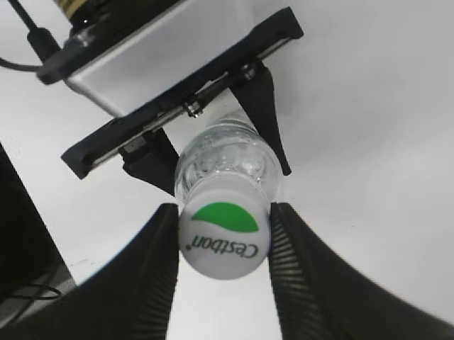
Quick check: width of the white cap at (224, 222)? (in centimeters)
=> 2.9 cm.
